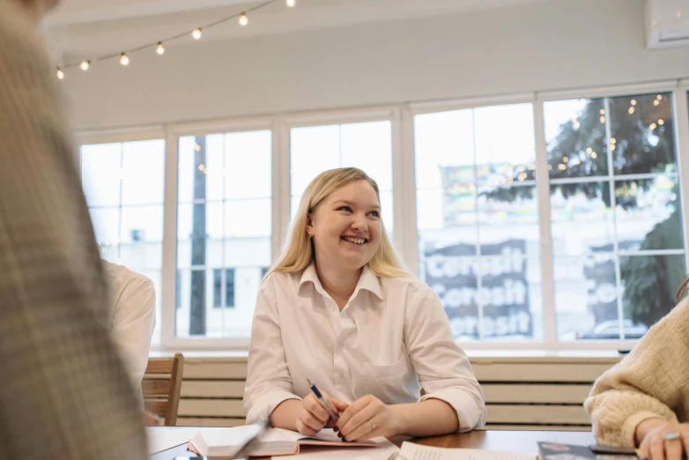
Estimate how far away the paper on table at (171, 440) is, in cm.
139.7
